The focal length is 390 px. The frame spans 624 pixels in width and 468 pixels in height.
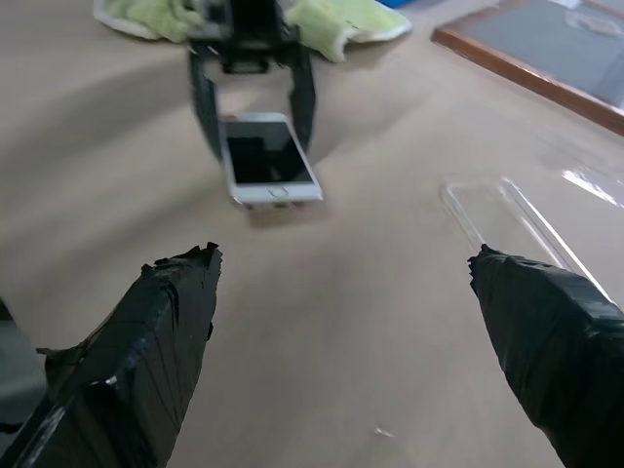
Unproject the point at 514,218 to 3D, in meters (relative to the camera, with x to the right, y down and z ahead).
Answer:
(0.143, -0.011, 0.263)

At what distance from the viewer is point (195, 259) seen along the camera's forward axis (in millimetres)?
90

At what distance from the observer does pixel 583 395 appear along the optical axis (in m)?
0.061

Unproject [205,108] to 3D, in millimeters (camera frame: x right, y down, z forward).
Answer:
(-64, -79, 242)

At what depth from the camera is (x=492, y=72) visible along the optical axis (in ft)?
1.368

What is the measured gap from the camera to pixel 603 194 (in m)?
0.292

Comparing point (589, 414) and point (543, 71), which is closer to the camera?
point (589, 414)

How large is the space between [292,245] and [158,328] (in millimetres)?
162

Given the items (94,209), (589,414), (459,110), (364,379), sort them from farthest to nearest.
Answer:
(459,110) → (94,209) → (364,379) → (589,414)

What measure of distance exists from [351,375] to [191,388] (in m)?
0.114

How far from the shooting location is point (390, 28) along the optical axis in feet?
1.384

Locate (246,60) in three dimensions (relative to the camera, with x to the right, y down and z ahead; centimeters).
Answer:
(-4.0, -11.5, 25.4)

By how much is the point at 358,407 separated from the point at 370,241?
3.89 inches

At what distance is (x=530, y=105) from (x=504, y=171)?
13.2cm

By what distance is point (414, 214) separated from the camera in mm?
255

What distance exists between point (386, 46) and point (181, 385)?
440 millimetres

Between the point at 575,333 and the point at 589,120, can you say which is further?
the point at 589,120

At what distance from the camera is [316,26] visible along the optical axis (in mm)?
366

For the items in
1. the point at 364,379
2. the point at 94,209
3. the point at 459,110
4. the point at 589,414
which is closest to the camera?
the point at 589,414

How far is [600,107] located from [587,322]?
0.381 m

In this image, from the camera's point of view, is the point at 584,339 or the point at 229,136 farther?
the point at 229,136

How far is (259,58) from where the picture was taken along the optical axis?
0.254 metres

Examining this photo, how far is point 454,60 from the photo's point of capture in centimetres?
42.6
